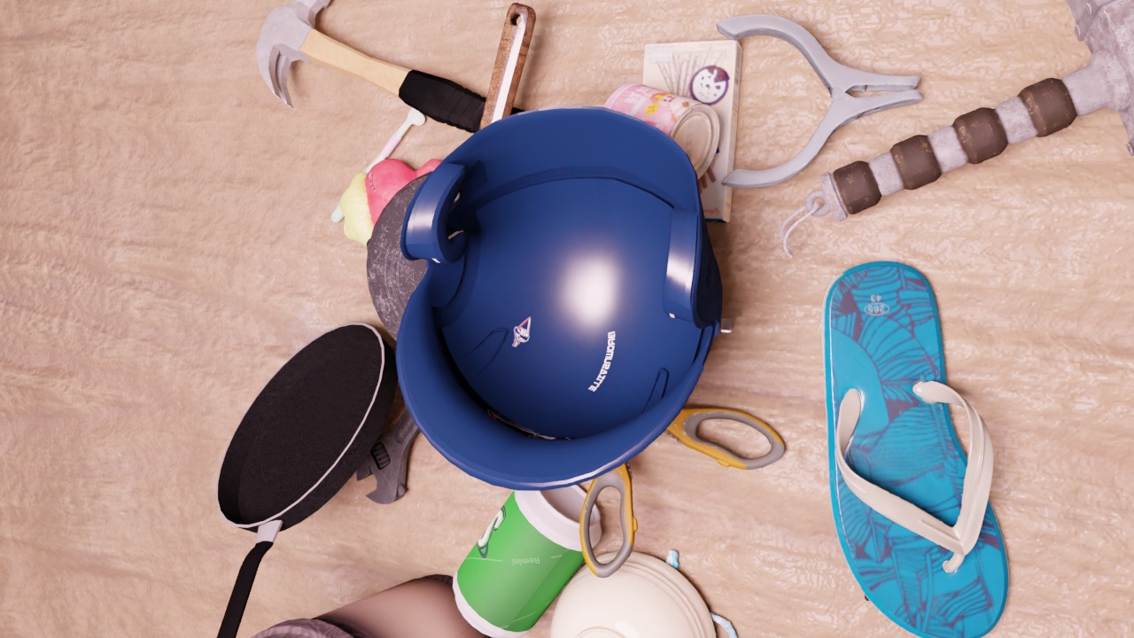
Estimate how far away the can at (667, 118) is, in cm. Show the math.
Opposite edges: (617, 88), (711, 163)
Actual span ≈ 9.6 cm
Apparent span = √((711 − 617)² + (163 − 88)²) = 120 px
Focal length ≈ 810 px
Depth = focal length × actual span ÷ apparent span = 810 × 9.6 ÷ 120 = 64.8 cm
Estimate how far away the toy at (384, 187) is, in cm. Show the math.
Opposite edges: (437, 158), (358, 242)
Actual span ≈ 11.5 cm
Apparent span = √((437 − 358)² + (242 − 158)²) = 115 px
Depth = focal length × actual span ÷ apparent span = 810 × 11.5 ÷ 115 = 81.0 cm
